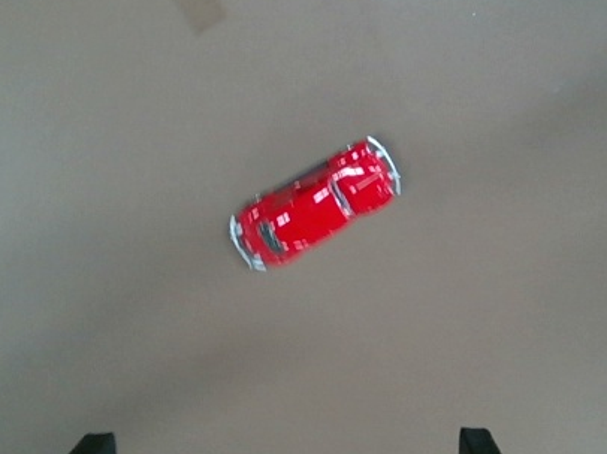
From the camera's viewpoint, the farther of the spot at <78, 27> and the spot at <461, 324> is the spot at <461, 324>.
The range from the camera to the spot at <171, 287> is 15.8 in.
From where the picture was taken, the spot at <201, 97> is about 14.7 in away.
The spot at <66, 366> sits 16.0 in from the camera.
The distance between the lens and the spot at <135, 182> is 15.0 in.
